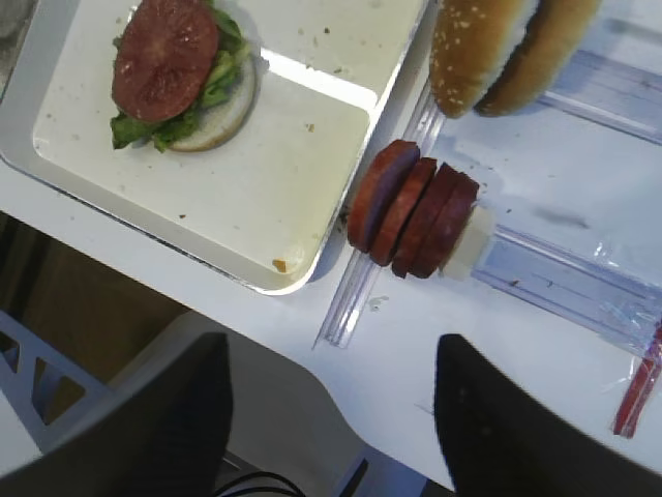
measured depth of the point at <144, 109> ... 31 centimeters
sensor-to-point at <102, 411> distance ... 58 centimeters
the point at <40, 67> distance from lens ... 37 centimeters
